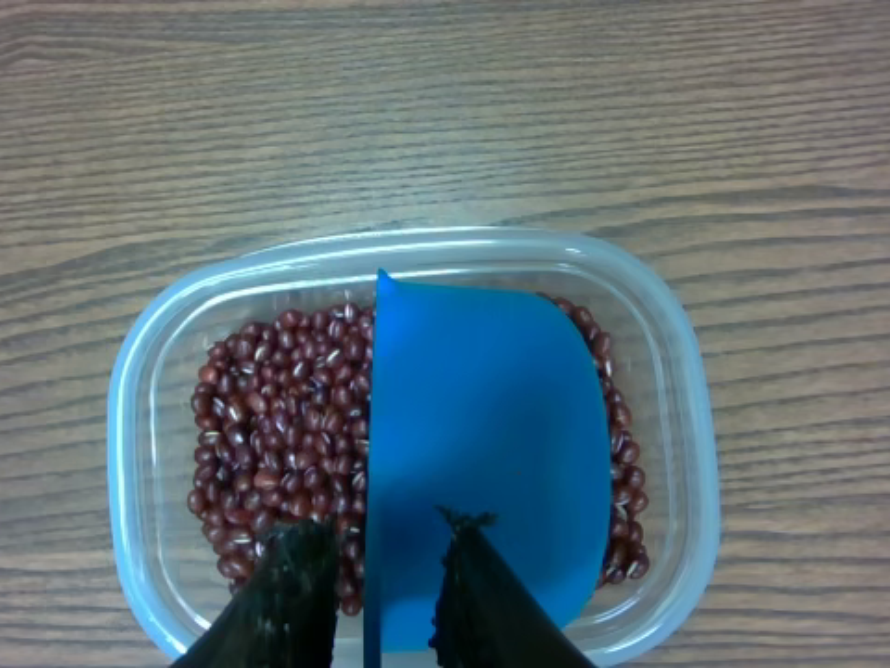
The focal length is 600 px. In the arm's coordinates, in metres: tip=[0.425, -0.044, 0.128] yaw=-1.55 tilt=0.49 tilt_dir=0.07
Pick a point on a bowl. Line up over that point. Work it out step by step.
Bowl: at (305, 275)
Where the gripper would land: (407, 446)
Error right in the picture ≈ -0.028 m
Error up in the picture ≈ 0.055 m
Picture right, in the arm's axes = (cos(yaw), sin(yaw)) = (cos(-1.55), sin(-1.55)) = (0.021, -1.000)
Picture up, in the arm's axes = (-sin(yaw), cos(yaw)) = (1.000, 0.021)
Move = error right * picture right + error up * picture up = -0.028 * (0.021, -1.000) + 0.055 * (1.000, 0.021) = (0.054, 0.029) m
New position = tip + move = (0.425, -0.044) + (0.054, 0.029) = (0.479, -0.015) m
Length of the move = sqrt(0.054^2 + 0.029^2) = 0.061 m
Lined up to begin with (within 0.02 m)? 0.061 >= 0.02, so no
